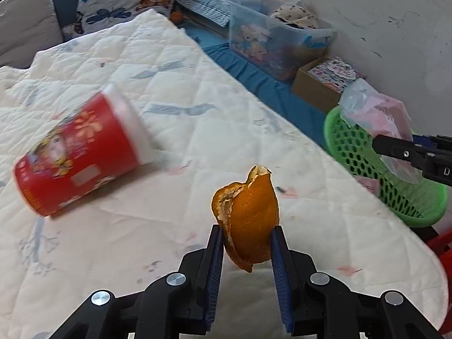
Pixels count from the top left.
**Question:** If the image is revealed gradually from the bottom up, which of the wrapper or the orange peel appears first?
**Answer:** the orange peel

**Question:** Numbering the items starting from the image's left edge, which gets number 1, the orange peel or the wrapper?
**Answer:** the orange peel

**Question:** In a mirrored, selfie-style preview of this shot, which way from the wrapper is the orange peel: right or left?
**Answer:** right

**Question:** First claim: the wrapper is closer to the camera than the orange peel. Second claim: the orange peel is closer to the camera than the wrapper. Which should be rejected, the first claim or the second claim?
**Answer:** the first claim

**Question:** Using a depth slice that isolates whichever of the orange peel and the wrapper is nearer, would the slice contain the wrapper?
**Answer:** no

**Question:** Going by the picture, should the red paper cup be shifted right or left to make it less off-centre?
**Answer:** right

